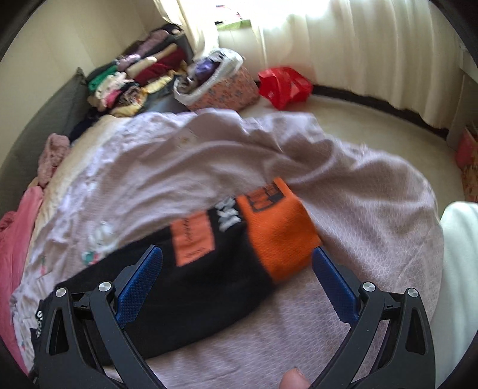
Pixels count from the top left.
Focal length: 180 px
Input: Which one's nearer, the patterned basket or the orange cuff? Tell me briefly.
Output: The closer one is the orange cuff.
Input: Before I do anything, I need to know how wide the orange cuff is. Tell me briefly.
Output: Best guess: 4.7 cm.
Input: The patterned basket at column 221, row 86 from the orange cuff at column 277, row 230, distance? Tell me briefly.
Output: I'd say 120.5 cm.
